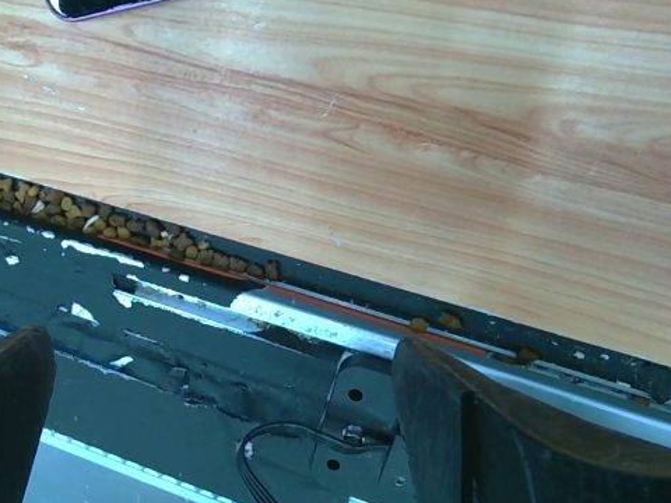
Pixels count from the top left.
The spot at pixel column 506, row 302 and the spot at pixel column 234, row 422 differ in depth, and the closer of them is the spot at pixel column 506, row 302.
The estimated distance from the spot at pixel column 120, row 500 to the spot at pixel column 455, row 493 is 10.7 inches.
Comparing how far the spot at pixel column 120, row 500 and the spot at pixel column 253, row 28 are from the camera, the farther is the spot at pixel column 120, row 500.
